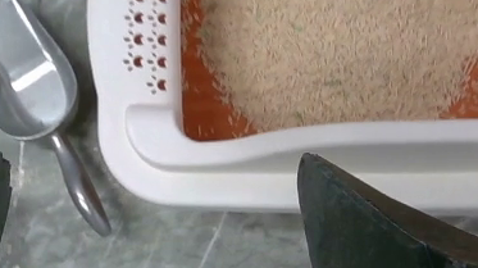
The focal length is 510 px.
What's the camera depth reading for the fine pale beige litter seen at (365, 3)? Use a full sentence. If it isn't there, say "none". The camera's distance to the fine pale beige litter seen at (365, 3) comes out to 16.4 inches.
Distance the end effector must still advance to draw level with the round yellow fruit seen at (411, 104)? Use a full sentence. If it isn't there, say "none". none
